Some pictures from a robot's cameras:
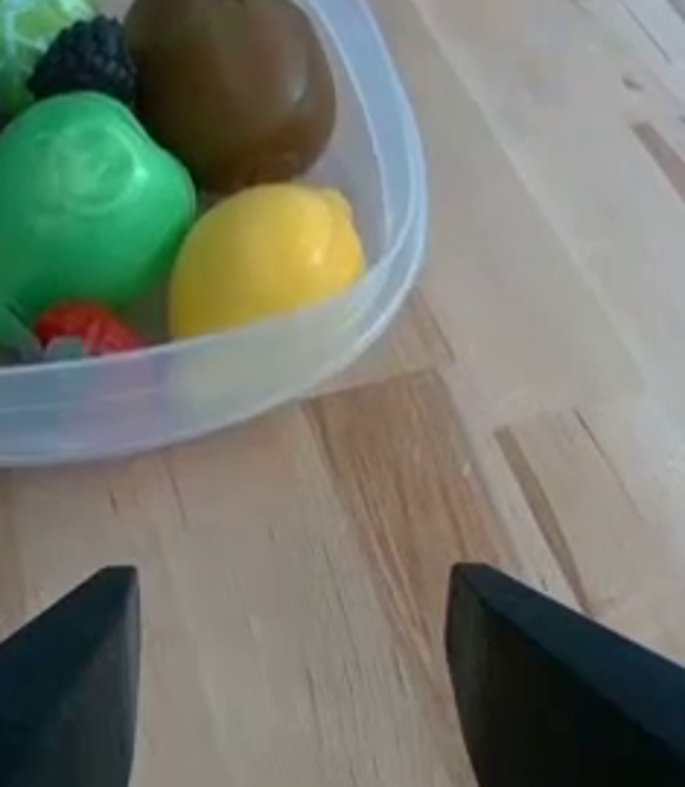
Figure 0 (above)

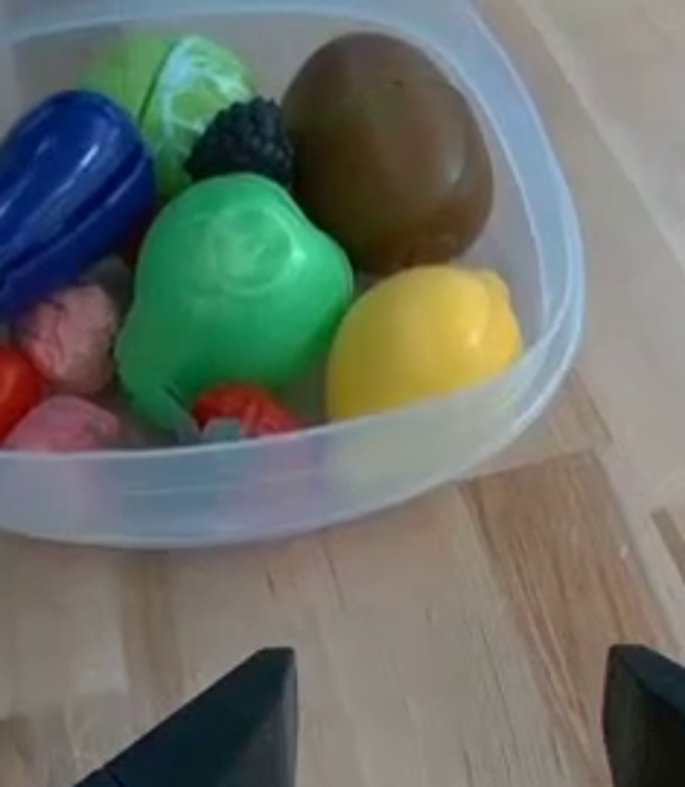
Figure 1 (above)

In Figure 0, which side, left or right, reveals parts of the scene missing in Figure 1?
right
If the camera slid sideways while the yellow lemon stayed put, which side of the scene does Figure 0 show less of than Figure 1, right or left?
left
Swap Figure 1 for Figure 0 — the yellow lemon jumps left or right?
left
